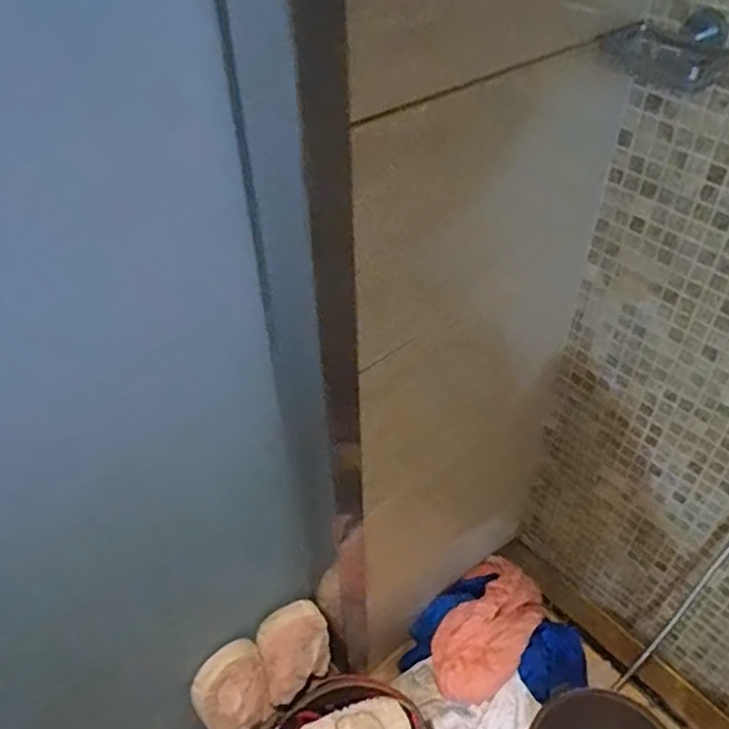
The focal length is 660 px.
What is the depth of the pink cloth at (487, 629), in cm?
129.0
